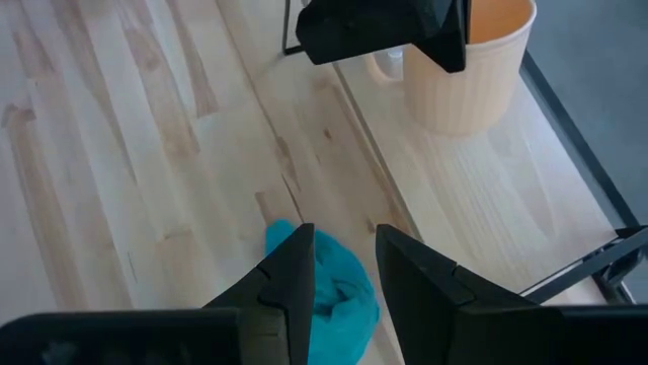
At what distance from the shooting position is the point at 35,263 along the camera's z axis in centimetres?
38.0

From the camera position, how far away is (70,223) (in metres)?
0.40

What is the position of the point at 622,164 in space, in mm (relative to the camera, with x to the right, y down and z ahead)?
(1383, -82, 1505)

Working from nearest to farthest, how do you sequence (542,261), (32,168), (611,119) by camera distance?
1. (542,261)
2. (32,168)
3. (611,119)

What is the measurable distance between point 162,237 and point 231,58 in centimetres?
27.0

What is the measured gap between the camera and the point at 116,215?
1.333 ft

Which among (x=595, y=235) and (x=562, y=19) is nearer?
(x=595, y=235)

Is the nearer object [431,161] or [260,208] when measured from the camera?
[431,161]

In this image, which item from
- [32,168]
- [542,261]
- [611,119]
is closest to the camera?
[542,261]

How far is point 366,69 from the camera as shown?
1.134 ft

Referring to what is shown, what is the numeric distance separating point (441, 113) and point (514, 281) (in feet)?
0.54

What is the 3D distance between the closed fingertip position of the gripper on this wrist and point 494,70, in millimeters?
175

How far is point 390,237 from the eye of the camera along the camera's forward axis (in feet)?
0.31

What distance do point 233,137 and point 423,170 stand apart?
0.865 ft

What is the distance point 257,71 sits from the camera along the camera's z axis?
487mm

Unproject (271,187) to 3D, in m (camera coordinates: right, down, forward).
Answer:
(-0.067, 0.006, 0.445)

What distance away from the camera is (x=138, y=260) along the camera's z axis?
0.40 m

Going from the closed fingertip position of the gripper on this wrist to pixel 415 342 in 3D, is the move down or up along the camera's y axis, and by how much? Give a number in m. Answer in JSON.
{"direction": "down", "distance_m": 0.020}

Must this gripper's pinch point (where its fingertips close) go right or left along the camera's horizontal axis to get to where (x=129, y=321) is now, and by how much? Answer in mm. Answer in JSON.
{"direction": "left", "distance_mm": 31}

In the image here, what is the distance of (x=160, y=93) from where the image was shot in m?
0.46

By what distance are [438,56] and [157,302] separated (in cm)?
39.2

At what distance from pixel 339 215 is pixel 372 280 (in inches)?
3.72

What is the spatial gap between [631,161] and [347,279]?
1.80m

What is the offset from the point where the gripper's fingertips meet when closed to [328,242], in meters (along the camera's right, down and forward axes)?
(-0.002, 0.056, 0.304)

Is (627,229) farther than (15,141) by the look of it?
No

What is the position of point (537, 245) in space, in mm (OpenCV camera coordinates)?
(199, 58, 303)

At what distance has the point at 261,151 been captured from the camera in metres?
0.46
